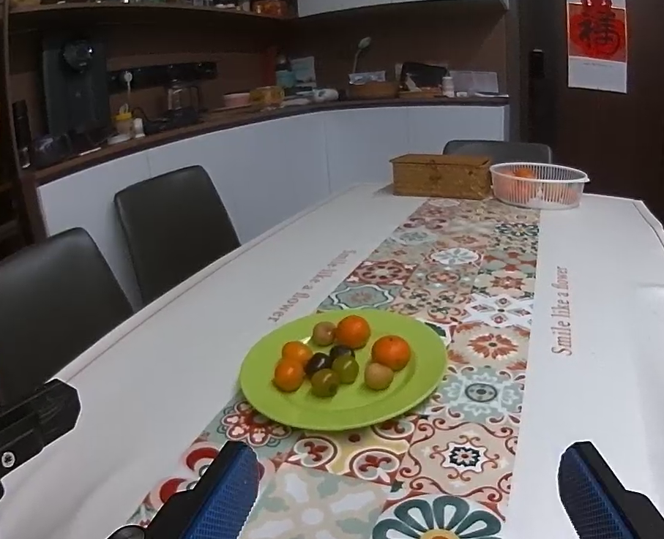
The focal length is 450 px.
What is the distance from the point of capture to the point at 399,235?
89.5 centimetres

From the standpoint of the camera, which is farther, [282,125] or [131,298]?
[282,125]

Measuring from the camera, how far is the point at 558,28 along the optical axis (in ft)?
6.40

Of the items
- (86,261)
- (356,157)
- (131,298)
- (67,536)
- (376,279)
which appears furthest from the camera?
(356,157)

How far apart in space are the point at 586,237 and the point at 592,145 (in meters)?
1.71

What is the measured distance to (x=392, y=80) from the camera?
7.454 feet

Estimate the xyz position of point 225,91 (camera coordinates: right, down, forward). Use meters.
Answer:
(-0.559, -0.899, 2.126)

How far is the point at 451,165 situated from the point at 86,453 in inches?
40.36

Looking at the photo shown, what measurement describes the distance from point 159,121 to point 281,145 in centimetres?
53.3

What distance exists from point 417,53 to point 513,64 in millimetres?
499

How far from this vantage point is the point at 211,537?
0.09 metres

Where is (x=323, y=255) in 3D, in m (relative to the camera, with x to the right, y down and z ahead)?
(-0.016, -0.025, 0.828)

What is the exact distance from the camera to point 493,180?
3.599 feet

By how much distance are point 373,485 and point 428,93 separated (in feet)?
6.79

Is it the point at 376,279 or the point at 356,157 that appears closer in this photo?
the point at 376,279

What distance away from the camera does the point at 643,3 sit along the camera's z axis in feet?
5.49

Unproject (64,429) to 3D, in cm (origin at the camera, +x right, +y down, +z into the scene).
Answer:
(-9.5, 5.1, 13.0)

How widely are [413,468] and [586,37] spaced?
245.8cm

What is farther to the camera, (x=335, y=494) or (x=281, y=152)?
(x=281, y=152)

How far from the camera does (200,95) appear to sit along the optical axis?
1.85 meters

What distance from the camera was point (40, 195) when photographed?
3.125ft

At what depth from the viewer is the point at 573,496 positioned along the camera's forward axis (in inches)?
3.69

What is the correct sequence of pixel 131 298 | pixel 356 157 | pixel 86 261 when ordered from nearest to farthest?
1. pixel 86 261
2. pixel 131 298
3. pixel 356 157
